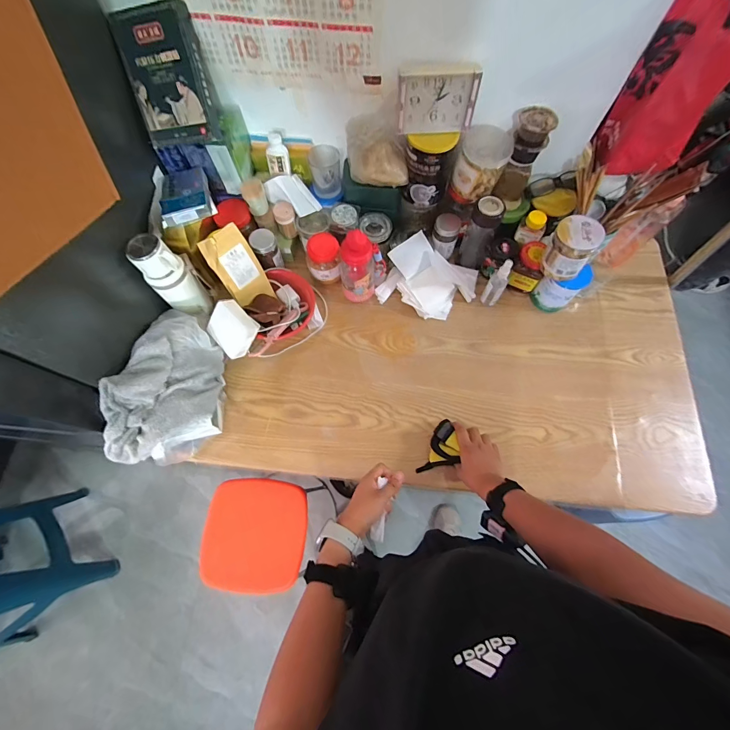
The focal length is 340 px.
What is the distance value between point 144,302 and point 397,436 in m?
0.636

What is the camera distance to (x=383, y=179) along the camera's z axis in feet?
2.332

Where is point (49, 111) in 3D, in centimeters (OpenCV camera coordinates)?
(-36.2, -29.1, 39.5)

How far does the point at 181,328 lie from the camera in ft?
2.316

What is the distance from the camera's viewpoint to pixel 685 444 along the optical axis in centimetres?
72.2

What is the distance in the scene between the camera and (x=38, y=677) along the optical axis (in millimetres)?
1175

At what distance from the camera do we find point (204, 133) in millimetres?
640

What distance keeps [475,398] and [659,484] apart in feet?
1.311

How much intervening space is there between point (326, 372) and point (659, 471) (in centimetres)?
72.8

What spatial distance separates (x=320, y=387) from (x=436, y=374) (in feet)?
0.874

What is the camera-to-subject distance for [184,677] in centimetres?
116.9

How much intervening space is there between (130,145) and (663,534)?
2082mm

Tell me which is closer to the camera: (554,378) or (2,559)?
(554,378)

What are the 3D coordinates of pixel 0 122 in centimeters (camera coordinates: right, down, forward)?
(-37.8, -25.2, 35.7)

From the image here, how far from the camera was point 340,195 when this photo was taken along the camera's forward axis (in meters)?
0.822

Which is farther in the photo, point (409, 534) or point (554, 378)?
point (409, 534)

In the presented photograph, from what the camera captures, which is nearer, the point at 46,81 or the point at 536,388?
the point at 46,81

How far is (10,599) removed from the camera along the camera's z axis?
3.206 feet

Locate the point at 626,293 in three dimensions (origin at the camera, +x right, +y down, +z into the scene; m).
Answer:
(0.650, -0.179, 0.854)

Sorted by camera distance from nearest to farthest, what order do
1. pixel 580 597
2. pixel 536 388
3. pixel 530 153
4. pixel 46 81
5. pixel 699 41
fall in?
pixel 580 597 < pixel 46 81 < pixel 699 41 < pixel 530 153 < pixel 536 388

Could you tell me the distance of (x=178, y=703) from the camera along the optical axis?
1144mm

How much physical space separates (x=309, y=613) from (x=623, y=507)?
2.143ft

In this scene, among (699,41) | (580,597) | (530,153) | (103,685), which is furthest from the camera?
(103,685)
